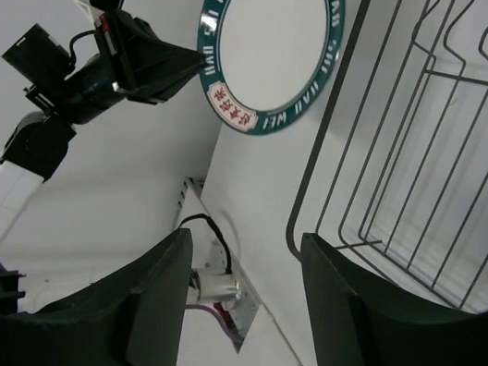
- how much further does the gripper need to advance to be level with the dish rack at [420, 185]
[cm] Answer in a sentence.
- Ignoring sideways offset, the dish rack at [420, 185] is ahead of the fingertips along the gripper's axis by 16.9 cm.
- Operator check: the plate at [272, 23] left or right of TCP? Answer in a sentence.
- Compared with the jaws, the plate at [272, 23] is off to the right.
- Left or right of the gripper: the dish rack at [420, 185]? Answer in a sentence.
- With respect to the fingers, the dish rack at [420, 185] is located on the right.
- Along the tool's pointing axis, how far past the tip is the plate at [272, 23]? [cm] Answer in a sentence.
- In the gripper's forward direction, the gap from the tips to the plate at [272, 23] measures 26.2 cm.
